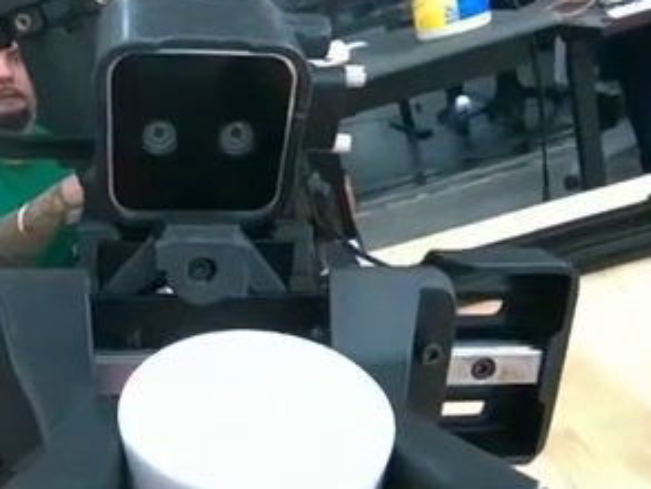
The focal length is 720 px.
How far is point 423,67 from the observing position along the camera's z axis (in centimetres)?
122.6

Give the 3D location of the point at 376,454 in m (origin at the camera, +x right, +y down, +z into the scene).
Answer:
(0.006, 0.025, 0.087)

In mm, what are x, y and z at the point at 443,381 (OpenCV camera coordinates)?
(25, 31, 166)

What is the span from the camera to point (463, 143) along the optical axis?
396.7cm

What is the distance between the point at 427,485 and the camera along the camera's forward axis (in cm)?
8.0

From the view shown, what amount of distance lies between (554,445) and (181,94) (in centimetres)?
37.0

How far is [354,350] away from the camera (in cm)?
14.8

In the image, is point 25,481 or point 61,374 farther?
point 61,374

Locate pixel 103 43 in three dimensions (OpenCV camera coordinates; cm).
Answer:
(-5.2, -4.7, 16.5)

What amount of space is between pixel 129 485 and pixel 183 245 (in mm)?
90

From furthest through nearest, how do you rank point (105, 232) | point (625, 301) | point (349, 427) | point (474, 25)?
point (474, 25) → point (625, 301) → point (105, 232) → point (349, 427)

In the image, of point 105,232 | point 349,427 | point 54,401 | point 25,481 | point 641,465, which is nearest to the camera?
point 25,481

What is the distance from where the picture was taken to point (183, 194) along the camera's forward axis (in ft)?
0.592

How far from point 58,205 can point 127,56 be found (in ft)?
2.995

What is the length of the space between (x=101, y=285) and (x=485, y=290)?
0.094m

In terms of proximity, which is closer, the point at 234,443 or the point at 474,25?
the point at 234,443

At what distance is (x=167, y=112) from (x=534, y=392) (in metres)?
0.115

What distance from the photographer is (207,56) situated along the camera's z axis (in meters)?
0.162

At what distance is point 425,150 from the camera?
4.114 meters

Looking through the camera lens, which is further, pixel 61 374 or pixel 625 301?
pixel 625 301

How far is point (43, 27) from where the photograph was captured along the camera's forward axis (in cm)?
21.5

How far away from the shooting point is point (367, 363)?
0.481 ft

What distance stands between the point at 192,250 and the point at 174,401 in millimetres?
81
